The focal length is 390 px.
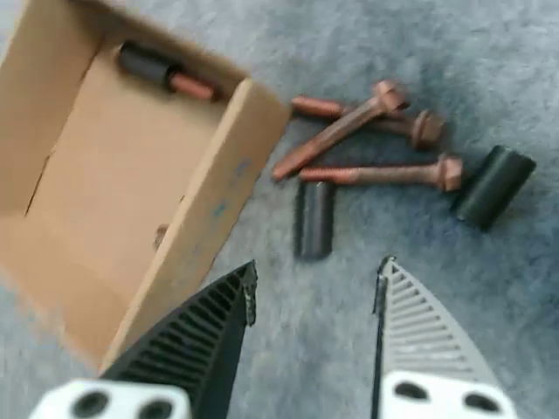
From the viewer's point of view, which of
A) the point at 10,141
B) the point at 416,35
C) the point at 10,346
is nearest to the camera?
the point at 416,35

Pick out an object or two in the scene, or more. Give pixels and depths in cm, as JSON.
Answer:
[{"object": "cardboard box", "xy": [210, 210], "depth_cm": 19.2}]

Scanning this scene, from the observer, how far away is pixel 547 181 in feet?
0.542

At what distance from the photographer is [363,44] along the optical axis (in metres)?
0.197

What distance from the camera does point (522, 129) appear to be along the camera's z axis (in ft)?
0.556

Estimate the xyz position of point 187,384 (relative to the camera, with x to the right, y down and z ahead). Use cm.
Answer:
(-1.9, 3.6, 8.1)

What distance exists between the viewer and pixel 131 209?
0.812ft

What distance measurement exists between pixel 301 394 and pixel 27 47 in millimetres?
247

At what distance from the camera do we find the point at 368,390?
0.626ft

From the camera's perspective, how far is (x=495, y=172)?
159 mm

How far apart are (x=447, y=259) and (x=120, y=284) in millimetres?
191

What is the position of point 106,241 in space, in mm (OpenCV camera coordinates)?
(-111, 20, 255)

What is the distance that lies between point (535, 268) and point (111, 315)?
0.217 m

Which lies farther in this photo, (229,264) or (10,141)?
(10,141)

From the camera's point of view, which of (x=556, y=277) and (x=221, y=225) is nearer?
(x=556, y=277)

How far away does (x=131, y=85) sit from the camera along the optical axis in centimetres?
25.1

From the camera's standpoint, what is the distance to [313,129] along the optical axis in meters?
0.206

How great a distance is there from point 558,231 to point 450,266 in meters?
0.044
